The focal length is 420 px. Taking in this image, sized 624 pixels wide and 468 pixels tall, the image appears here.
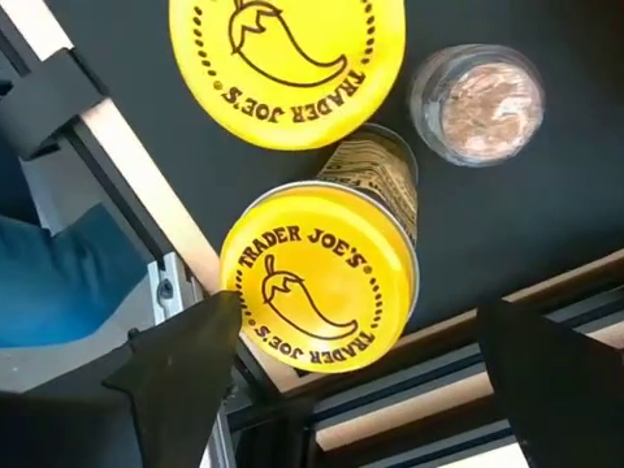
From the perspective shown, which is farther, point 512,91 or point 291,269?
point 512,91

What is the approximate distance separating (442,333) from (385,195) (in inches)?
5.56

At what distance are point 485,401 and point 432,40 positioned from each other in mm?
189

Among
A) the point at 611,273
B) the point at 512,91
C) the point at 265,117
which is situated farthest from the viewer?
the point at 611,273

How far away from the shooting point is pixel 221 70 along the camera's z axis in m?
0.09

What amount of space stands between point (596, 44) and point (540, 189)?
6.5 cm

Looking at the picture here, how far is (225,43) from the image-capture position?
8.9 centimetres

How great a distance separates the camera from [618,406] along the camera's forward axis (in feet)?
0.20

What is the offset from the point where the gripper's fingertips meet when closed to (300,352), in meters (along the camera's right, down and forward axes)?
(-0.016, 0.012, 0.002)

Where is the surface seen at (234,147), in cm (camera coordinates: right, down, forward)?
(-3.7, -4.1, 20.2)

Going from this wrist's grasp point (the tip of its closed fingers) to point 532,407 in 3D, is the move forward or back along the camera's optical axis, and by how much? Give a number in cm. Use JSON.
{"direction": "back", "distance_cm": 2.7}

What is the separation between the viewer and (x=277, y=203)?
99mm

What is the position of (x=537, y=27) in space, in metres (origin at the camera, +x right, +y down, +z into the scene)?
(0.095, -0.087, 0.174)

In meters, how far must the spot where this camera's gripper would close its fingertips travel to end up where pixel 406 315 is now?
0.01

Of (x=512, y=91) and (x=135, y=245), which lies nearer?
(x=512, y=91)

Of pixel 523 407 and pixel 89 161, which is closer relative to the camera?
pixel 523 407

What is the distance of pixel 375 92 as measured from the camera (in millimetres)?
92

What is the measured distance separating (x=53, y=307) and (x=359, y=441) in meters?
0.47

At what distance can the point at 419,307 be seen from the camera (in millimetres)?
228

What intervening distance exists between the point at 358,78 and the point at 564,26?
0.450 feet

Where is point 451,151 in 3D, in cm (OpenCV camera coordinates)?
(4.8, -2.8, 14.2)

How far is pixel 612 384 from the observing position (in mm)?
62

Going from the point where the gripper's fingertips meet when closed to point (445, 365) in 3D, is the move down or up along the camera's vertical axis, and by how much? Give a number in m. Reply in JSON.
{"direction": "down", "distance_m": 0.051}

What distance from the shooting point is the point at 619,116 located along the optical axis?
0.606 feet

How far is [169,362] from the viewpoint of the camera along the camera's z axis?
6.7 cm

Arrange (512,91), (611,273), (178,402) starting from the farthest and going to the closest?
(611,273)
(512,91)
(178,402)

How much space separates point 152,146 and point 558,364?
190 mm
